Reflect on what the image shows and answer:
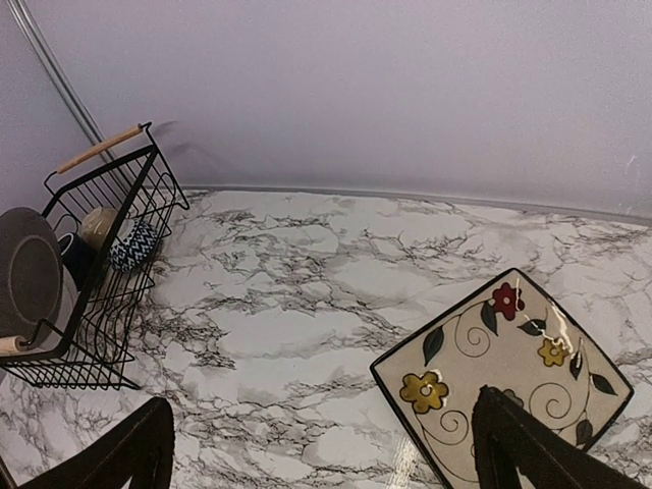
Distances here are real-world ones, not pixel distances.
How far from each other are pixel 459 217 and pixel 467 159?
0.275 feet

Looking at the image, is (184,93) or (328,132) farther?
(184,93)

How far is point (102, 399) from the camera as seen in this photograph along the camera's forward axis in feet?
1.398

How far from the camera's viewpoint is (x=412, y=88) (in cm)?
41.2

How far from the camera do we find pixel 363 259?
475mm

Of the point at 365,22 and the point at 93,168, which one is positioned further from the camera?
the point at 93,168

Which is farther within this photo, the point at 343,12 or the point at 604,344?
the point at 343,12

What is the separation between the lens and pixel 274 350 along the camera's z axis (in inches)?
16.41

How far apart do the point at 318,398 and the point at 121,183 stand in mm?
806

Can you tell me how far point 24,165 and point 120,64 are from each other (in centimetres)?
33.6

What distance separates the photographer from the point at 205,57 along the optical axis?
487 mm

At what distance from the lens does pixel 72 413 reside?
1.378ft

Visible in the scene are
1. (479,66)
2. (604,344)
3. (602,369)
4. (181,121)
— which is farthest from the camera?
(181,121)

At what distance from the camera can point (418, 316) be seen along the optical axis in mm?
394

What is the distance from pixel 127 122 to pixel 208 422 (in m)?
0.648

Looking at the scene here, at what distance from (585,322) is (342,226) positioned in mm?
362

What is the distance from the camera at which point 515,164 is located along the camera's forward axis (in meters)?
0.428

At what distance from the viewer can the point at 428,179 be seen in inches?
20.25

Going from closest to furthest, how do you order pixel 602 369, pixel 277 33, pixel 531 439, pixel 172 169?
pixel 531 439, pixel 602 369, pixel 277 33, pixel 172 169

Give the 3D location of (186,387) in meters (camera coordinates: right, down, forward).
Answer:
(-0.170, 0.190, 0.411)

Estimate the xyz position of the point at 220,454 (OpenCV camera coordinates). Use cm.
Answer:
(-11.0, 24.1, 33.9)

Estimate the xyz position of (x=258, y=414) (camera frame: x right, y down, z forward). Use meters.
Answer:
(-0.067, 0.196, 0.364)

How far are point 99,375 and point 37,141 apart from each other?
57.9cm
